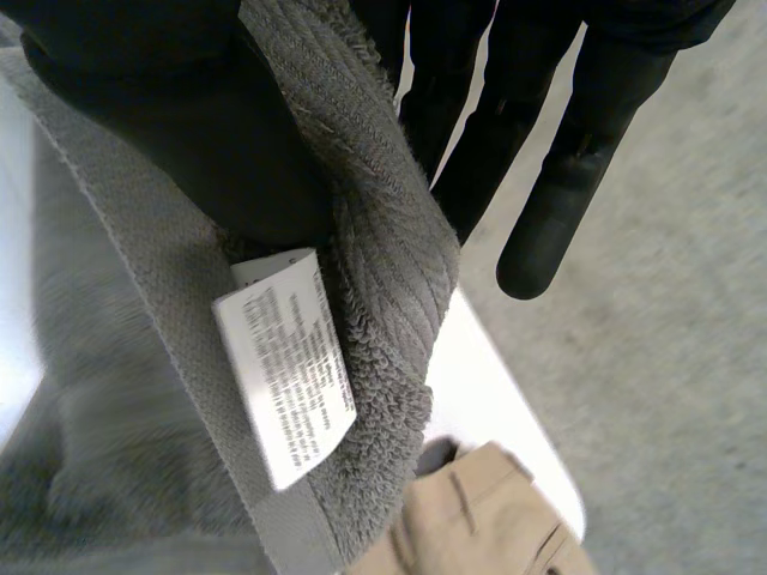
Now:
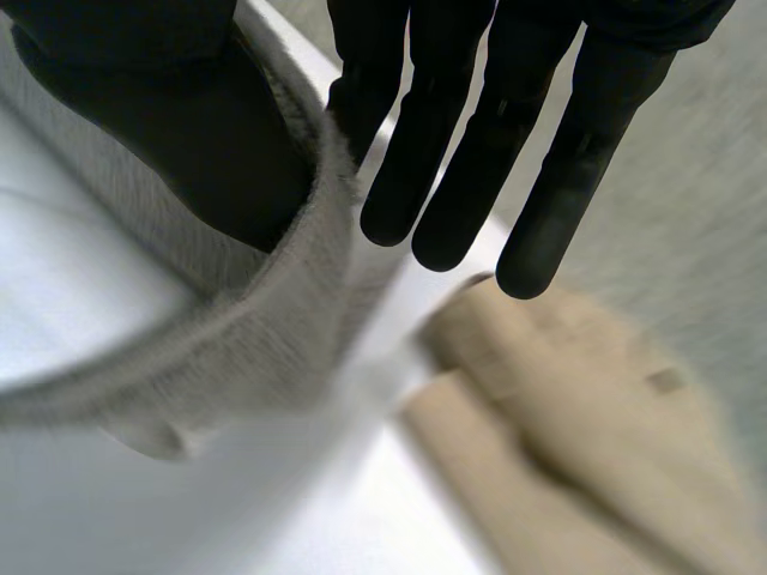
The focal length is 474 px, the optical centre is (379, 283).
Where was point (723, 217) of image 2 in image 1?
[694, 427]
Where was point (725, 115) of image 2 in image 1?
[713, 346]
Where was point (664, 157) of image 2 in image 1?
[655, 361]
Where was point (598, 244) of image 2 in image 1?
[583, 412]
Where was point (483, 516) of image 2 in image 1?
out of view
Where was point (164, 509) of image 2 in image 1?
out of view
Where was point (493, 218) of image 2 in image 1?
[500, 360]
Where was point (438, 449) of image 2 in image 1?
out of view
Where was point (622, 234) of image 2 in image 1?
[605, 410]
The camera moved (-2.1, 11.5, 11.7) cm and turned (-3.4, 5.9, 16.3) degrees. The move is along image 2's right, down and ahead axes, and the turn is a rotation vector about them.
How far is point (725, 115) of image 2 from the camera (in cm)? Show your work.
Match in image 1: (713, 346)
Lens distortion: small
Without the rotation = (713, 346) rotated by (3.4, -5.9, -16.3) degrees = (645, 232)
Disparity in y = 232 − 115 = 117 px
Pixels from centre = 232 − 283 = -51 px
Depth = (focal length × move down − pixels from centre × move ahead) / disparity = (474 × 11.5 − (-51) × 11.7) / 117 = (5451 − (-596.7)) / 117 = 6047.7 / 117 = 51.7 cm
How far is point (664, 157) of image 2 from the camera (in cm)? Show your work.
Match in image 1: (655, 361)
Lens distortion: small
Without the rotation = (655, 361) rotated by (3.4, -5.9, -16.3) degrees = (599, 260)
Disparity in y = 260 − 157 = 103 px
Pixels from centre = 260 − 283 = -23 px
Depth = (focal length × move down − pixels from centre × move ahead) / disparity = (474 × 11.5 − (-23) × 11.7) / 103 = (5451 − (-269.1)) / 103 = 5720.1 / 103 = 55.5 cm
